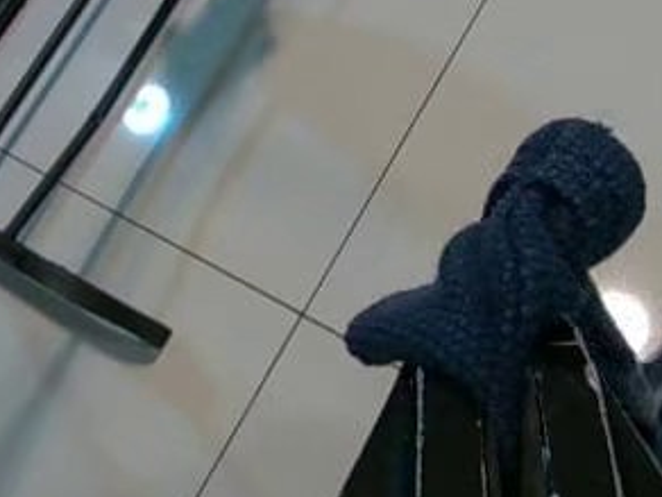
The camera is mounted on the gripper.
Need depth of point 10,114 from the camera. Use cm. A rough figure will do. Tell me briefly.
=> The z-distance from the camera to point 10,114 is 126 centimetres.
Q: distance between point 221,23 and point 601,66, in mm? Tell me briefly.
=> Straight-line distance, point 221,23 to point 601,66: 492 millimetres.
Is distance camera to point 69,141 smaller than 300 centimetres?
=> Yes
